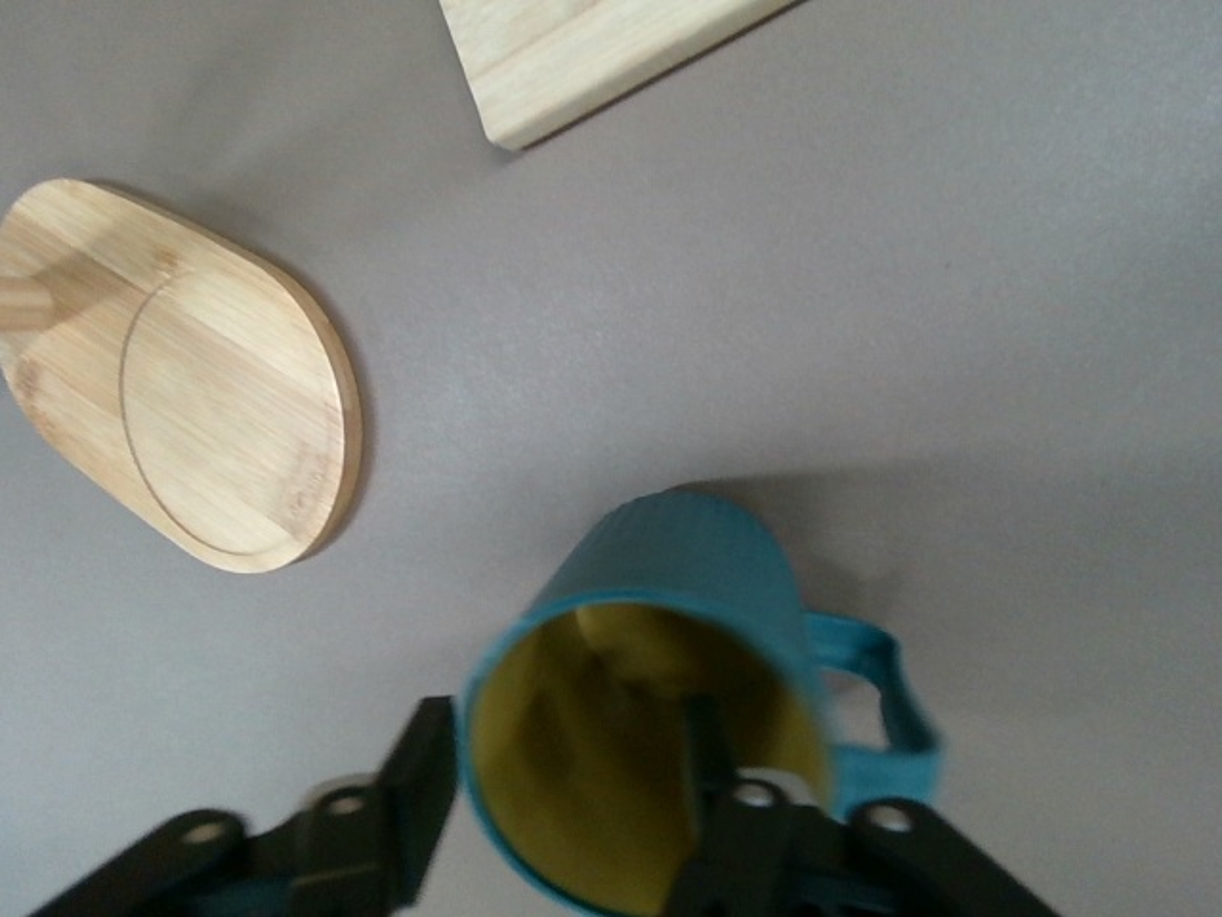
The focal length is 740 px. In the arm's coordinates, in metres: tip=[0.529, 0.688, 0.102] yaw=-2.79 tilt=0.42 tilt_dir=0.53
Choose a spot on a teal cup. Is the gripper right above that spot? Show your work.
Teal cup: pixel (569, 746)
Spot straight below the gripper: (683, 600)
Offset right in the image ≈ -0.015 m
Offset up in the image ≈ -0.024 m
Image right, in the arm's axes = (cos(yaw), sin(yaw)) = (cos(-2.79), sin(-2.79)) = (-0.939, -0.344)
Image up, in the arm's axes = (-sin(yaw), cos(yaw)) = (0.344, -0.939)
Move = offset right × image right + offset up × image up = -0.015 × (-0.939, -0.344) + (-0.024) × (0.344, -0.939) = (0.006, 0.028) m
New position = tip + move = (0.529, 0.688) + (0.006, 0.028) = (0.535, 0.716) m
Length of the move = √(0.006² + 0.028²) = 0.029 m
Lined up (within 0.02 m)? 0.029 ≥ 0.02, so no
